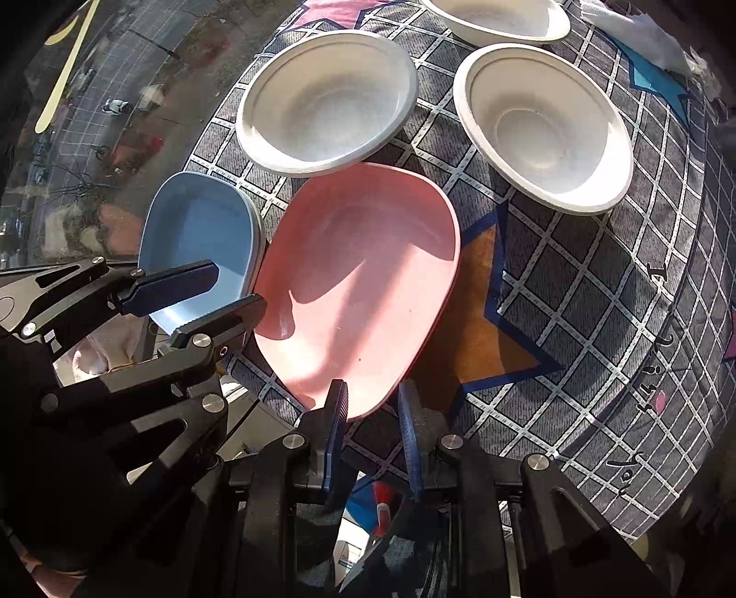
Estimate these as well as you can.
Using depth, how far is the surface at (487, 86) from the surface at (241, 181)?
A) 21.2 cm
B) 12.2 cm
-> A)
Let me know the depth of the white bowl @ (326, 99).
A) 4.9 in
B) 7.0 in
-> B)
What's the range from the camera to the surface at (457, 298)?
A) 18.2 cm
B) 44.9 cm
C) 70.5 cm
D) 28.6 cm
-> A)
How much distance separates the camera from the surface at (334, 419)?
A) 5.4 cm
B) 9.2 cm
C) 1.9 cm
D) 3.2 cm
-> B)
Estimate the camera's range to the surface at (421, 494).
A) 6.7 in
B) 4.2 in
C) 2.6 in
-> C)
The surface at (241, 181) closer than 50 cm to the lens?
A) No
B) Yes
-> B)
